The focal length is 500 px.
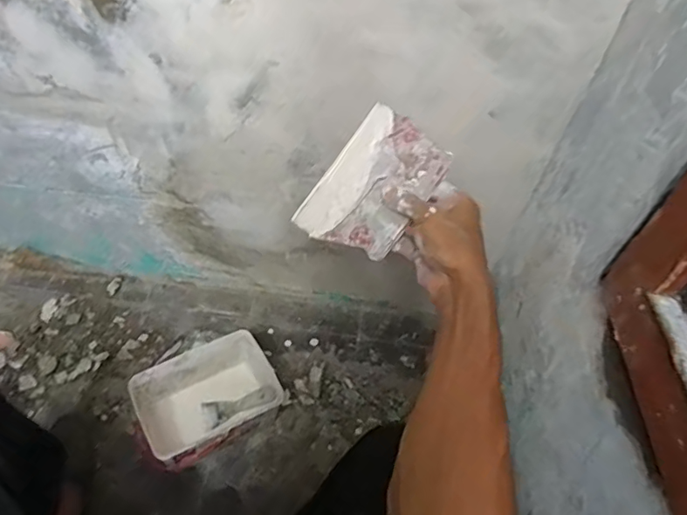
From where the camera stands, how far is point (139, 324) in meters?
1.093

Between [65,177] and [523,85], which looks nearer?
[523,85]

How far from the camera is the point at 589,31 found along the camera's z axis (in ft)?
2.324

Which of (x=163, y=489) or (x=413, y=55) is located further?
(x=163, y=489)

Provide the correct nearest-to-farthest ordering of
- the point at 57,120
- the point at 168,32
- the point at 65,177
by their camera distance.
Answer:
the point at 168,32
the point at 57,120
the point at 65,177

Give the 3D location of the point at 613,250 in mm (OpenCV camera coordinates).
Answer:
(314, -9, 634)

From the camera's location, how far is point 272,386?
3.087 feet

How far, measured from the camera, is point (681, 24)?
22.50 inches

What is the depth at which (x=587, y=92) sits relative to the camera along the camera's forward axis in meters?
0.754

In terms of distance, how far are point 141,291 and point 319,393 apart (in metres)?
0.496

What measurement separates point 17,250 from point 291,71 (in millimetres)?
827

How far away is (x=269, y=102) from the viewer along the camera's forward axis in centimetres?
80.3

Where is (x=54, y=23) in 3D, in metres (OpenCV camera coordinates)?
(-0.442, -0.357, 0.718)

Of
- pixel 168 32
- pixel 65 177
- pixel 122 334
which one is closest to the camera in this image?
pixel 168 32

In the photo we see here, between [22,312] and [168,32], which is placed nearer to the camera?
[168,32]

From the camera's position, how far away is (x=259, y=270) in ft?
3.669

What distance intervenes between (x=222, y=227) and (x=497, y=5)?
2.068ft

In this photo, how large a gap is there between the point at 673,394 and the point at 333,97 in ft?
1.881

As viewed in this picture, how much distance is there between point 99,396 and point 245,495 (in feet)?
1.181

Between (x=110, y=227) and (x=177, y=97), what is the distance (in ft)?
1.318

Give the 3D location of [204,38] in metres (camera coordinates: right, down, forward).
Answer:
(-0.211, -0.328, 0.732)

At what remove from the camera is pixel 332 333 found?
1133mm

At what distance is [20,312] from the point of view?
1084 millimetres
